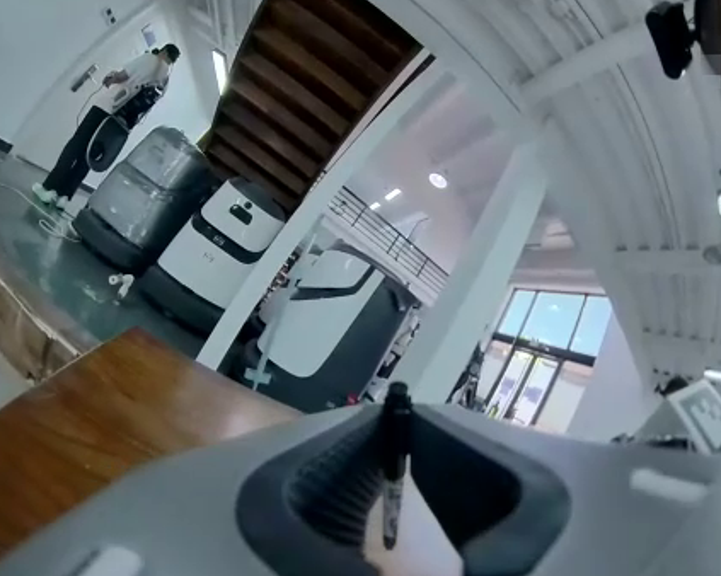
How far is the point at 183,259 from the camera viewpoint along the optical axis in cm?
153.5

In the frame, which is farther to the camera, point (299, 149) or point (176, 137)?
point (299, 149)

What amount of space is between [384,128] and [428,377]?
4.231 feet

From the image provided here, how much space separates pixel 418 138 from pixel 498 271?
19.880 feet

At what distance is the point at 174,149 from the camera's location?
1.550 m

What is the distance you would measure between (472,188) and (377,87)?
5.373 m

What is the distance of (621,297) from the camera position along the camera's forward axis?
205.0cm

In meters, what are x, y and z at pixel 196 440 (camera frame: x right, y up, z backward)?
(-0.215, -0.197, -0.283)

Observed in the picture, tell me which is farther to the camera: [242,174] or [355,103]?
[242,174]

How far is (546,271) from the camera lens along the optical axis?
6179mm

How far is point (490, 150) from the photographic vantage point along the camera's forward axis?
478.5 centimetres

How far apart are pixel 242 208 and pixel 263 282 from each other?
84.0 cm

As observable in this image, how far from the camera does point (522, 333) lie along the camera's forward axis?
6692 millimetres

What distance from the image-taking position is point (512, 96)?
1.215 metres

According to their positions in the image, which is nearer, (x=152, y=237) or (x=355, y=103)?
(x=152, y=237)

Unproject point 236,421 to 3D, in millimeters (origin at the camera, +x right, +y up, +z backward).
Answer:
(-204, -217, -378)

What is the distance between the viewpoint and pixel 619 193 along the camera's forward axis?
1409 mm
